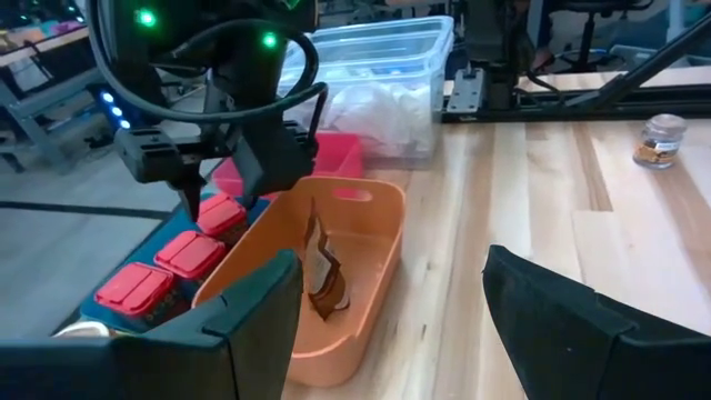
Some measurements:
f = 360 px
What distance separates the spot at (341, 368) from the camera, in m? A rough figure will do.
0.29
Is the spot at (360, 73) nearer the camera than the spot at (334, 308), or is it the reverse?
spot at (334, 308)
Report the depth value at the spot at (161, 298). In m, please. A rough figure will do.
0.33
